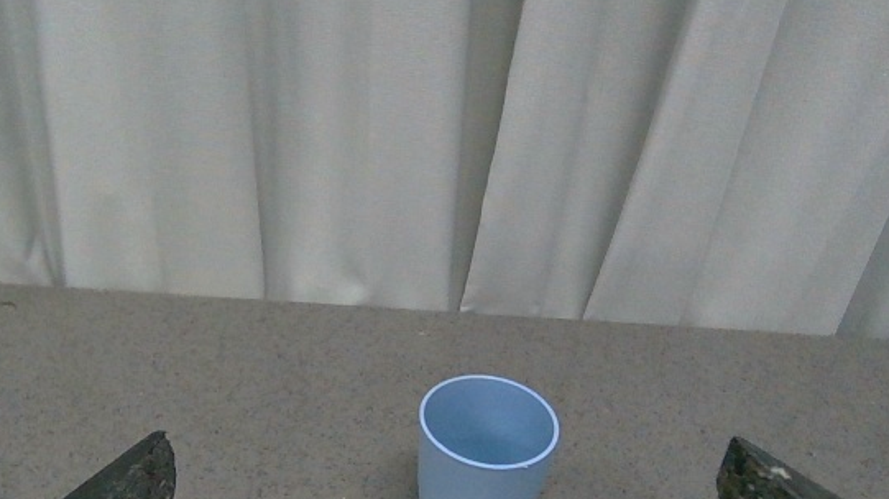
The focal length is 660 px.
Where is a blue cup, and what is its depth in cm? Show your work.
Pixel: (485, 468)
Edge pixels: (418, 471), (546, 471)
Span in pixels = 546 - 418 = 128 px
Actual span ~ 7.3 cm
Depth = focal length * actual span / span in pixels = 660 * 7.3 / 128 = 37.6 cm
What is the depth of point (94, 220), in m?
0.643
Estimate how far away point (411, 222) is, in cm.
63.3
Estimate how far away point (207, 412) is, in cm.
52.6
